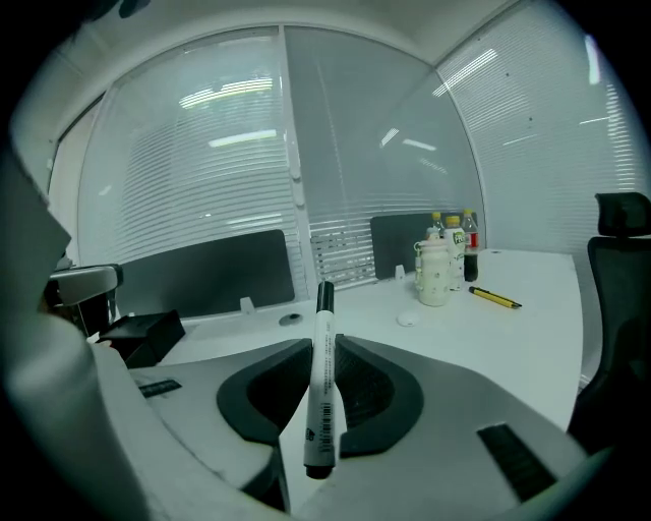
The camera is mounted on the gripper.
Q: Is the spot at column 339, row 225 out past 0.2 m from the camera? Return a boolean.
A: True
